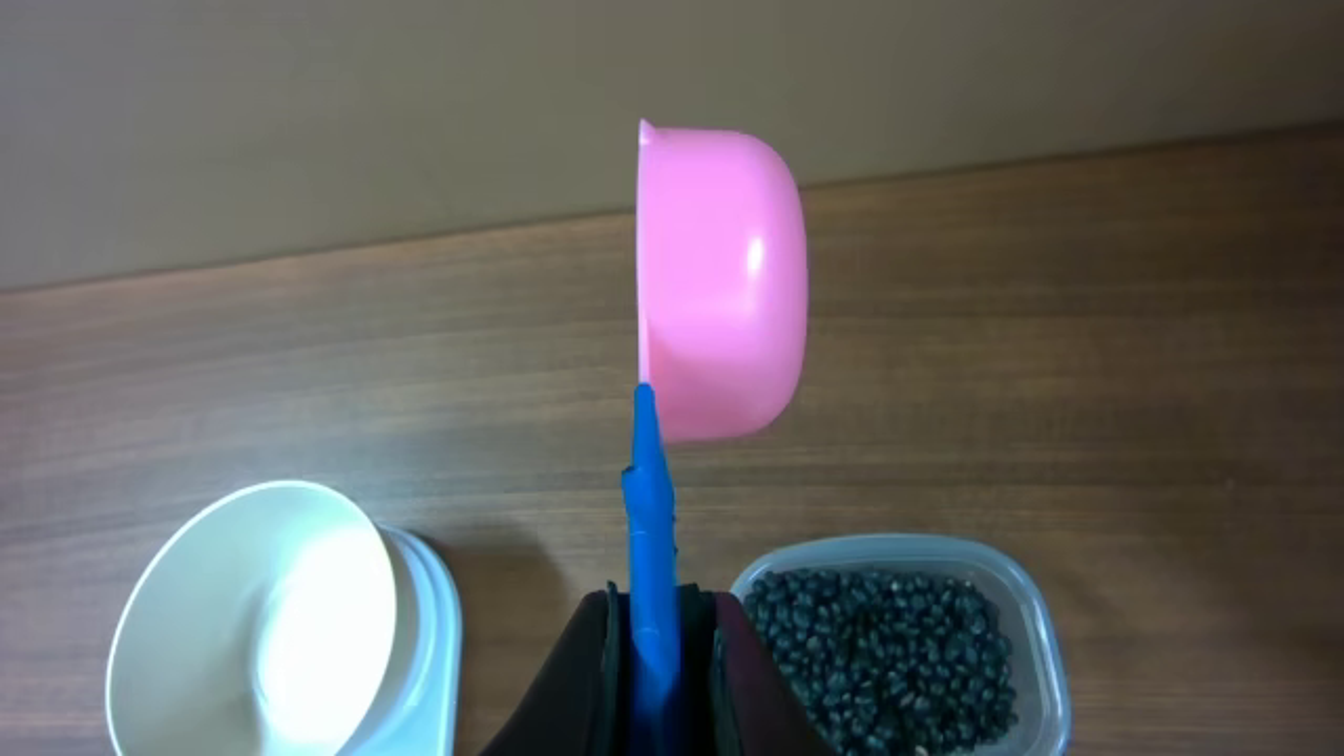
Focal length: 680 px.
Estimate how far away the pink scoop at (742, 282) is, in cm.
13.5
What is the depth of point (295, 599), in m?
0.432
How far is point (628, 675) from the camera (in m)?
0.075
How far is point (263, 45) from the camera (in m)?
0.412
